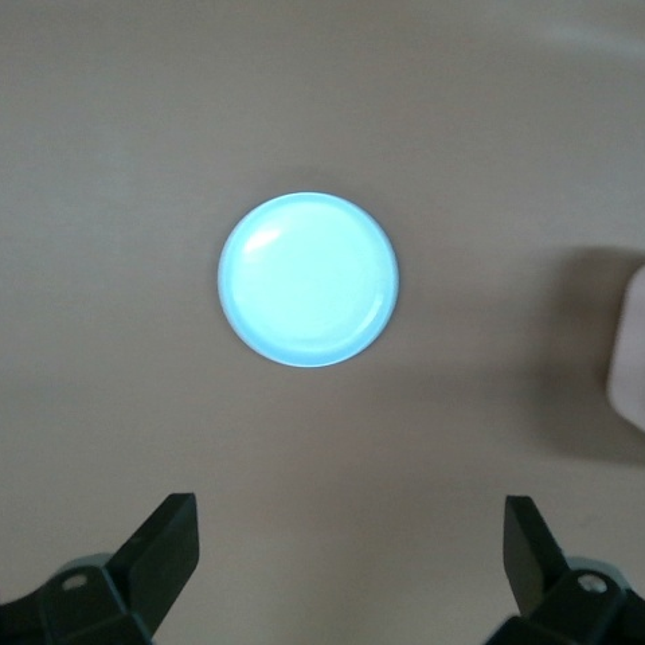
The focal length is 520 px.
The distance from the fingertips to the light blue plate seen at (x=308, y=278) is 43 cm.
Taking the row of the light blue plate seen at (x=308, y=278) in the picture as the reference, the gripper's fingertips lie below it.
